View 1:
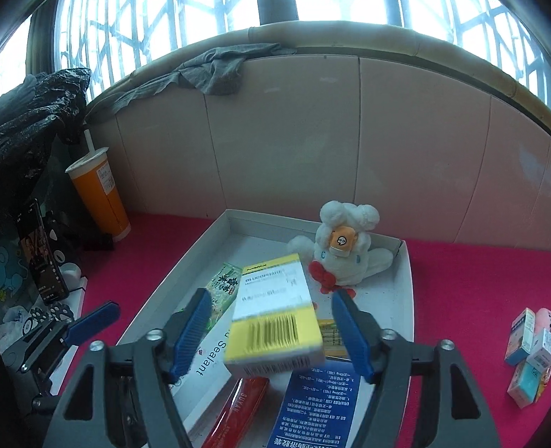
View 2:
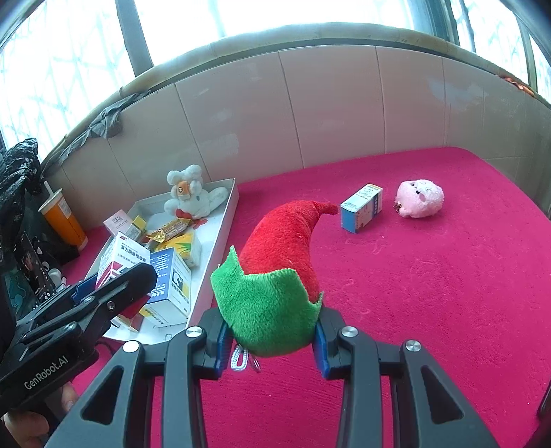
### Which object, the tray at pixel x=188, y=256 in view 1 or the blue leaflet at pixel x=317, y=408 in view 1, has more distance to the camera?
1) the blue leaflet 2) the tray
2) the tray

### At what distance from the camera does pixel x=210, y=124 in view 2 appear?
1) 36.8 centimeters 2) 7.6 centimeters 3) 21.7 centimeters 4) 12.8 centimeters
1) 36.8 centimeters

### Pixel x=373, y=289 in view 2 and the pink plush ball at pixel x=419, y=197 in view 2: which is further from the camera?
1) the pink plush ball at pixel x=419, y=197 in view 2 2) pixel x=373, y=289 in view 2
1) the pink plush ball at pixel x=419, y=197 in view 2

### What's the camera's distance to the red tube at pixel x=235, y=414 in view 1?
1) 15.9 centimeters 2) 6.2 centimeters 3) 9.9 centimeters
3) 9.9 centimeters

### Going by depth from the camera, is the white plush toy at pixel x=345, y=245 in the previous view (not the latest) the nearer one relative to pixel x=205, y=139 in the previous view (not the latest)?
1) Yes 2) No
1) Yes

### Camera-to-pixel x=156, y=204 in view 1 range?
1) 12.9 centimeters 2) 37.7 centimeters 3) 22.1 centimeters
2) 37.7 centimeters

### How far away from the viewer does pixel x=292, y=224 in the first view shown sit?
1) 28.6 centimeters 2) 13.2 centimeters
1) 28.6 centimeters

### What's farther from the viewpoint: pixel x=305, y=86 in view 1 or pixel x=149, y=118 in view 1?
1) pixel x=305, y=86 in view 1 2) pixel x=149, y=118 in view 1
2) pixel x=149, y=118 in view 1

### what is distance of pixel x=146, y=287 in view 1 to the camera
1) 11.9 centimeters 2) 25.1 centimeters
2) 25.1 centimeters

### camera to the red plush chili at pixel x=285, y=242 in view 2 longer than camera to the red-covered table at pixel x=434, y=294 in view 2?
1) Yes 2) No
2) No

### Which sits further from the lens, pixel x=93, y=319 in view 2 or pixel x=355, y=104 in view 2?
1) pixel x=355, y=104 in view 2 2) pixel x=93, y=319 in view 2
1) pixel x=355, y=104 in view 2

